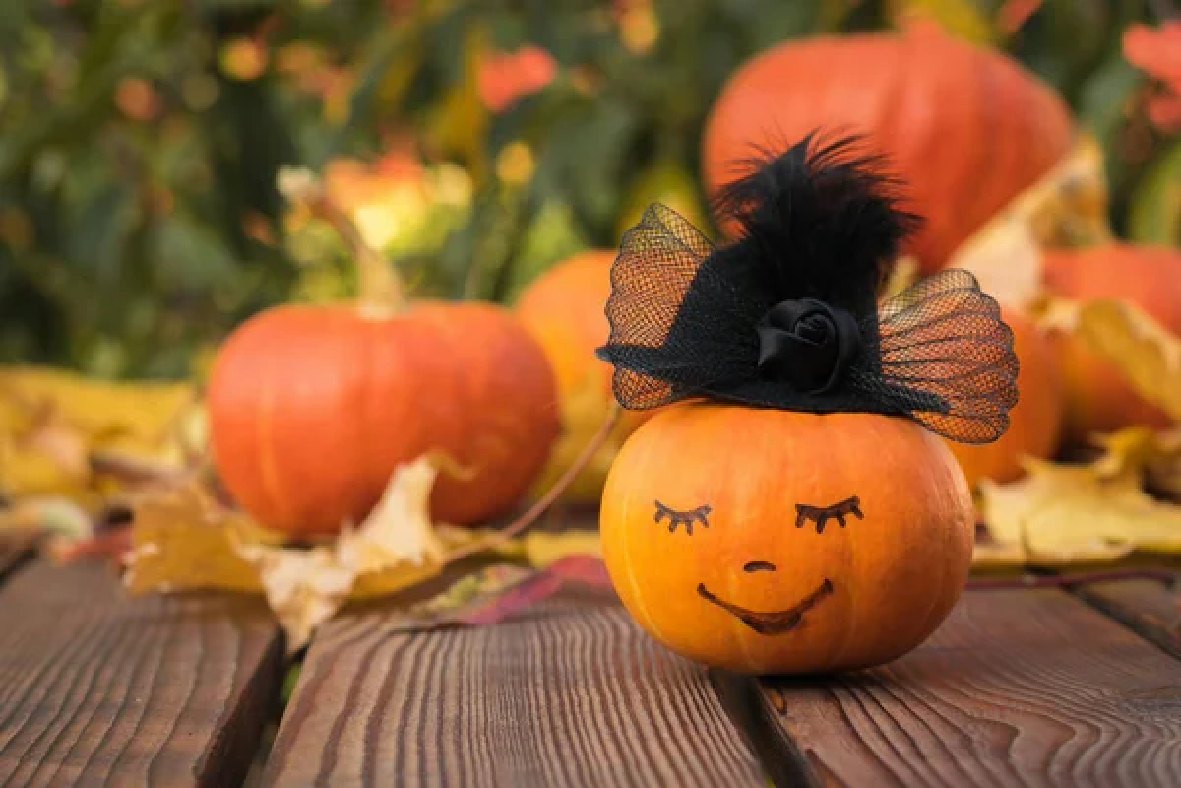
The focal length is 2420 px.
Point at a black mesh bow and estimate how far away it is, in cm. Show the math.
Position in the image: (808, 308)
Edges: (615, 268), (1012, 347)
Apparent size = √((1012 − 615)² + (347 − 268)²) = 405 px
Physical size ≈ 12.7 cm
Depth = focal length × physical size ÷ apparent size = 2420 × 12.7 ÷ 405 = 75.9 cm
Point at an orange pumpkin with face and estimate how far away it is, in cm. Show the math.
Position in the image: (786, 534)
Edges: (601, 526), (971, 546)
Apparent size = √((971 − 601)² + (546 − 526)²) = 371 px
Physical size ≈ 11.2 cm
Depth = focal length × physical size ÷ apparent size = 2420 × 11.2 ÷ 371 = 73.1 cm
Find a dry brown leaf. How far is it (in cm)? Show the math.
Position in the image: (282, 568)
Edges: (128, 560), (487, 536)
Apparent size = √((487 − 128)² + (560 − 536)²) = 360 px
Physical size ≈ 13.2 cm
Depth = focal length × physical size ÷ apparent size = 2420 × 13.2 ÷ 360 = 88.7 cm
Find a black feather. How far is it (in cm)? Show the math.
Position in the image: (817, 221)
Edges: (717, 196), (902, 241)
Apparent size = √((902 − 717)² + (241 − 196)²) = 190 px
Physical size ≈ 6.0 cm
Depth = focal length × physical size ÷ apparent size = 2420 × 6.0 ÷ 190 = 76.4 cm
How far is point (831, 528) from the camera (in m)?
0.727
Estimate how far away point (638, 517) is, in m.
0.744
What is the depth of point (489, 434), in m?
1.027
